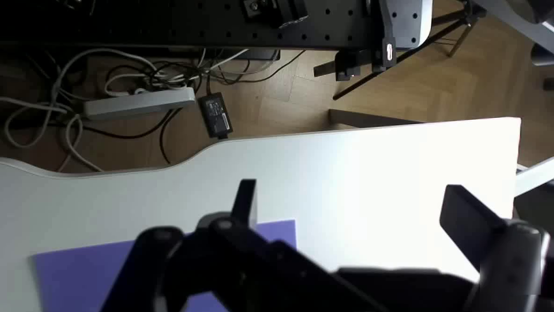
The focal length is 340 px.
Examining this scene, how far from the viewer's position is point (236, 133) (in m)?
1.405

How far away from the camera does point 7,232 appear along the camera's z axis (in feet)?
1.342

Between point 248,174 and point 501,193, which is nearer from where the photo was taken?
point 248,174

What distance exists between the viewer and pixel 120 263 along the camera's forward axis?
44.5cm

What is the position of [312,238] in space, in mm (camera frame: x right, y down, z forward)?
(53, 121, 502)

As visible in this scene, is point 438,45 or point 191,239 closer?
point 191,239

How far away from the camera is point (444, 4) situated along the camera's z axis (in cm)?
145.6

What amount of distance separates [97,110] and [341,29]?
93.4 centimetres

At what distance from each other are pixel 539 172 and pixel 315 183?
1.530 feet

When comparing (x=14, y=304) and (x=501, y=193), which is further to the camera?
(x=501, y=193)

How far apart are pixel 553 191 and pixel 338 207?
0.496 metres

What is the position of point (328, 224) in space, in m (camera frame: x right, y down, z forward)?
(0.075, 0.101, 0.503)

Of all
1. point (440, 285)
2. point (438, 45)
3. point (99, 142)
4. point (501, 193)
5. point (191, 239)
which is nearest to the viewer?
point (440, 285)

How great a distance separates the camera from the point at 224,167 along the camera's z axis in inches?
17.80

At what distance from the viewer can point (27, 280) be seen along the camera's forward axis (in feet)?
1.393

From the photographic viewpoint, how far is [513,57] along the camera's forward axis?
5.483ft

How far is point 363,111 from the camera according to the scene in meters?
1.537

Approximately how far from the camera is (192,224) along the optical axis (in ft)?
1.496

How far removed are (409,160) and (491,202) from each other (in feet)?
0.604

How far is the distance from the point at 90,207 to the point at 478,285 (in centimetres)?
44.1

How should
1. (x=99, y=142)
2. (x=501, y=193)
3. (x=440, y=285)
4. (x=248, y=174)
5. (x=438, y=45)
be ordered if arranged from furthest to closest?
(x=438, y=45)
(x=99, y=142)
(x=501, y=193)
(x=248, y=174)
(x=440, y=285)

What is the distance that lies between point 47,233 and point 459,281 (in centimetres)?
46.3

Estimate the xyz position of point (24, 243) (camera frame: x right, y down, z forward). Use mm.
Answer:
(-298, 103, 415)
